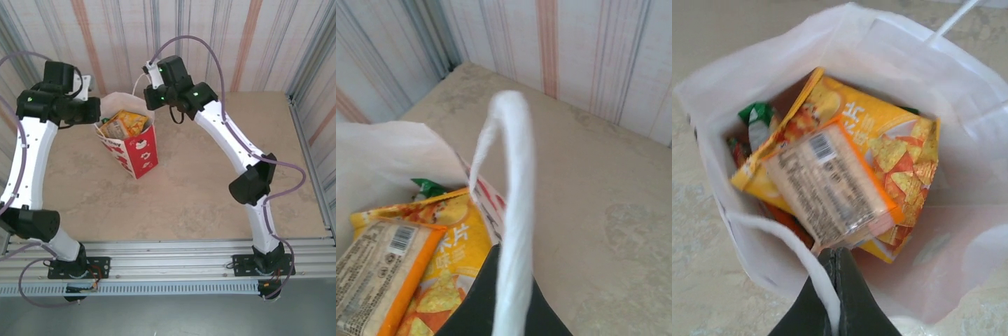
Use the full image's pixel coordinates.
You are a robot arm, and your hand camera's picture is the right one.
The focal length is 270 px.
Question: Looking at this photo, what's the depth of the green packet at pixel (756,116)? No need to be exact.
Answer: roughly 24 centimeters

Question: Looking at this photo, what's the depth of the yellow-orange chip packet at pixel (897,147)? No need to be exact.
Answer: roughly 23 centimeters

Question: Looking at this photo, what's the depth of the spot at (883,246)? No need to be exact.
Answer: roughly 22 centimeters

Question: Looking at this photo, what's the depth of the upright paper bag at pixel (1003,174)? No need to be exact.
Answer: roughly 23 centimeters

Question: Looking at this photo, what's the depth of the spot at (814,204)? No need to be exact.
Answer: roughly 21 centimeters

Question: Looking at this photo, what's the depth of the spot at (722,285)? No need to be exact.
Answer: roughly 36 centimeters

